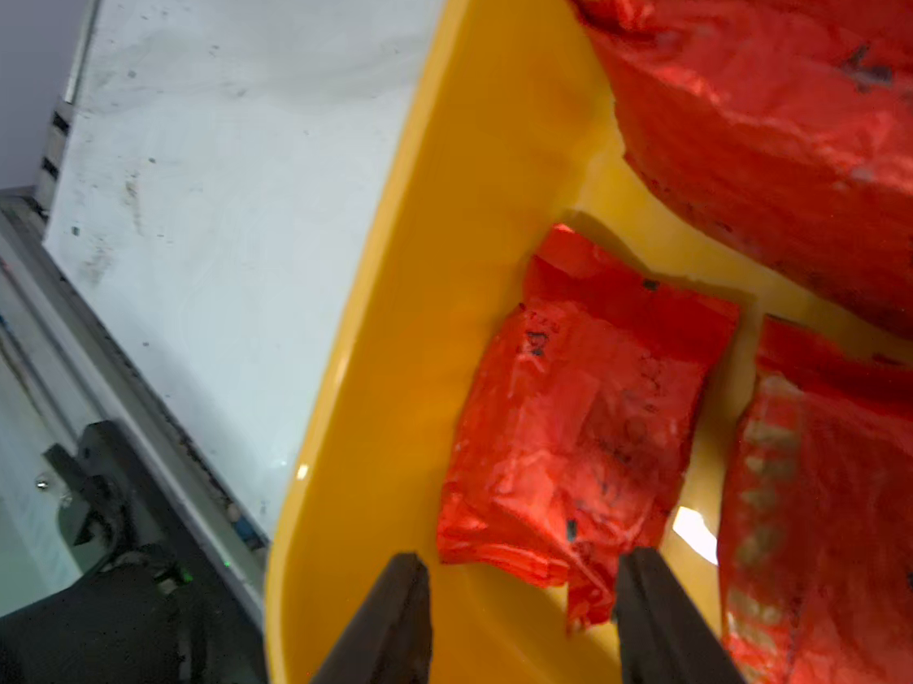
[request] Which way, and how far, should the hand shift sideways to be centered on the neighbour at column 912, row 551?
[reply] Right 70 millimeters.
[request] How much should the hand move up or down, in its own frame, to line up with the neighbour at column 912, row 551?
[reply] Up 2 millimeters.
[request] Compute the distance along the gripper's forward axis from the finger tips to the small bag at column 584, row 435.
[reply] Around 40 millimeters.
